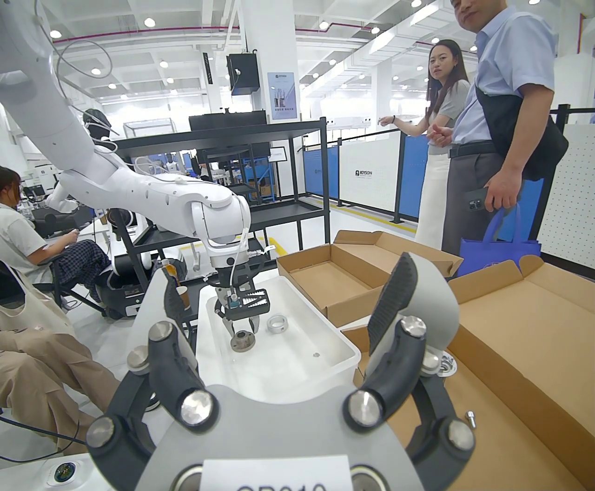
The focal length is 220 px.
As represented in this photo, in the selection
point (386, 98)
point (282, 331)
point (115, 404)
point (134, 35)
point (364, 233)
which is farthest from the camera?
point (386, 98)

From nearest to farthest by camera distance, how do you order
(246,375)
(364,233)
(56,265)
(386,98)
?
(246,375) < (364,233) < (56,265) < (386,98)

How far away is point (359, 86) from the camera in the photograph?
16.811 feet

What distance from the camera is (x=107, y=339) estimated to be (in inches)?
53.04

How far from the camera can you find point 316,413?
0.056m

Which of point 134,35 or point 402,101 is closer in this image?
point 134,35

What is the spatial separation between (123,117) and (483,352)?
6.498 m

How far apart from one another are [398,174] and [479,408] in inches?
118.26

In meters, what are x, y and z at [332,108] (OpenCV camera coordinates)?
(1.095, -3.425, 5.363)

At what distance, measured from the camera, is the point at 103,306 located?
4.803 feet

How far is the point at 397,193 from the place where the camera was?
2.889 meters

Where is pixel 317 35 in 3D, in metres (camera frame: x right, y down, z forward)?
(0.488, -3.476, 3.396)

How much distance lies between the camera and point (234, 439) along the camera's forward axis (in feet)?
0.171

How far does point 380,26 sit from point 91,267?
5.128m

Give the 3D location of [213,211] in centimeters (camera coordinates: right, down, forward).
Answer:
(-13.3, -5.9, 39.2)

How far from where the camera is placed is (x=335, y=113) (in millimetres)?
5357

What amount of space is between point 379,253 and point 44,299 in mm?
1568

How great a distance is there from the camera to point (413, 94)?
4650mm

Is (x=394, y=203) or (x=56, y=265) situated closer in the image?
(x=56, y=265)

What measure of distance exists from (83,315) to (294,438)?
2.171 metres

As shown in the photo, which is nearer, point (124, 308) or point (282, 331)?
point (282, 331)

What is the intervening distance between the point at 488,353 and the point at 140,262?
96.9cm

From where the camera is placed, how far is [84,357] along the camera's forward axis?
77.2 cm
